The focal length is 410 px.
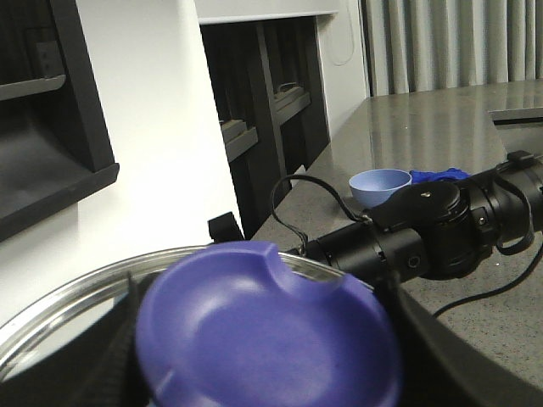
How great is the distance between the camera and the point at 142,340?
0.08m

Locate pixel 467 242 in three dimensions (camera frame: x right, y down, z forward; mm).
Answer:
(154, 46, 331)

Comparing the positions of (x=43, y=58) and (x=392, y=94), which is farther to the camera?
(x=392, y=94)

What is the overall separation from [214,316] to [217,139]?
2.565 ft

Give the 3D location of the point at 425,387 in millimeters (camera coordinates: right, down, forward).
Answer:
(28, 37, 77)

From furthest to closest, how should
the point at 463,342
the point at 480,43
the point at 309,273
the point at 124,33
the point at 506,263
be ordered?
the point at 480,43 > the point at 506,263 > the point at 124,33 > the point at 309,273 > the point at 463,342

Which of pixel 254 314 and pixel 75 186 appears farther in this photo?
pixel 75 186

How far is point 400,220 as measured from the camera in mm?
331

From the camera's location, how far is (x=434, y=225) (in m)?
0.32

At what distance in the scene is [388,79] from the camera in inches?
101.17

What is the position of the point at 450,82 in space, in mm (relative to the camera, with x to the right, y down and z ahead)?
(1033, -593, 2433)

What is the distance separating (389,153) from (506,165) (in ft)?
3.67

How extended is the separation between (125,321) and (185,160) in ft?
2.24

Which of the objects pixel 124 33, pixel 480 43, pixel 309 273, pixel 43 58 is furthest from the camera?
pixel 480 43

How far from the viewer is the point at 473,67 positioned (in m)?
2.35

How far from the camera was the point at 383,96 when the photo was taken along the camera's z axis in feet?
8.42

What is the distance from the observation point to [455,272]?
0.34 metres

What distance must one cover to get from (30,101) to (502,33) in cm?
242.6

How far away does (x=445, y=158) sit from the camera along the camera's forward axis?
129.3cm

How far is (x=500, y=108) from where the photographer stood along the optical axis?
5.785ft

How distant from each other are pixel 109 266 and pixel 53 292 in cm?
2.4

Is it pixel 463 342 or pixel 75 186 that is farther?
pixel 75 186

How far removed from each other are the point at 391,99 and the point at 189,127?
6.252 feet
